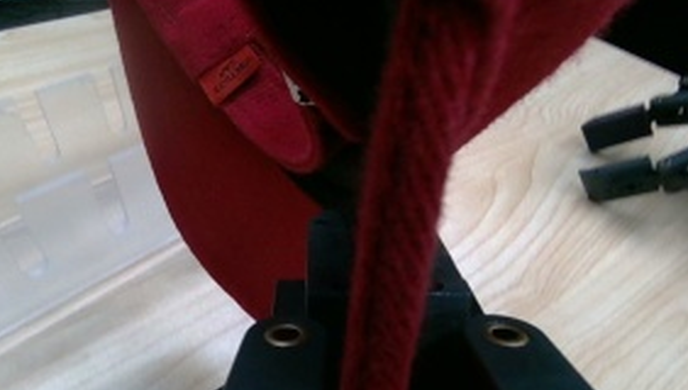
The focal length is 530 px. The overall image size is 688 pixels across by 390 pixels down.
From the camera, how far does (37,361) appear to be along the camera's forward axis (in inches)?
8.26

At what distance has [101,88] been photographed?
268 millimetres

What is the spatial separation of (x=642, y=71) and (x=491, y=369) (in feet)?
1.69

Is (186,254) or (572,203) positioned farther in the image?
(572,203)

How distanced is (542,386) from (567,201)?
30.2 centimetres

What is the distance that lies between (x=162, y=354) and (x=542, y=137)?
30.2cm

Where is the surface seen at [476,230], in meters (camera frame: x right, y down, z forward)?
(0.077, 0.021, 0.310)

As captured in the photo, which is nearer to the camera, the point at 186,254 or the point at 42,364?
the point at 42,364

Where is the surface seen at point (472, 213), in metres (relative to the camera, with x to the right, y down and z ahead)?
(0.076, 0.011, 0.320)

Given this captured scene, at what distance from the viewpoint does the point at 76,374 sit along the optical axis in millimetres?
209

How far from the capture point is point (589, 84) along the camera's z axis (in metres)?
0.47

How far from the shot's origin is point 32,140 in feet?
0.83

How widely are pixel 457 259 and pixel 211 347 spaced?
0.14 meters

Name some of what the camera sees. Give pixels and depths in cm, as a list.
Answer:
- hat (406, 113): 5.3 cm
- holder (3, 223): 19.0 cm

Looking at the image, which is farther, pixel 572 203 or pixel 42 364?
pixel 572 203

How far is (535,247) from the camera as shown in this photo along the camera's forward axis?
30.5cm

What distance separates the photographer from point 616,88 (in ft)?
1.52

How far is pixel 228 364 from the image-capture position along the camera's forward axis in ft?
0.73
